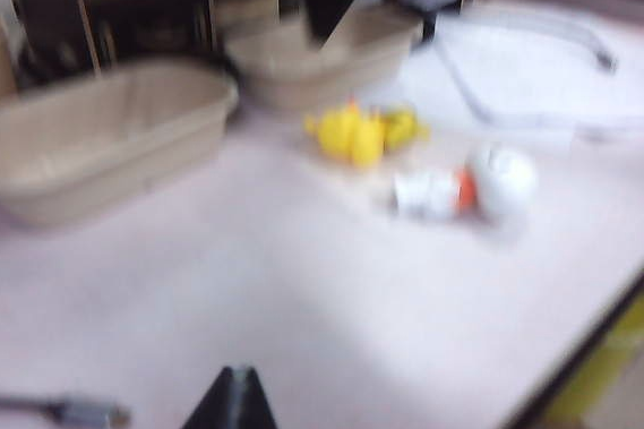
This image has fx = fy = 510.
The along-axis distance from the fingertips to the yellow duck at (355, 137) works out to 26.9 cm.
The lateral move that lines the hand up with the yellow duck at (355, 137) is 5.2 cm right.
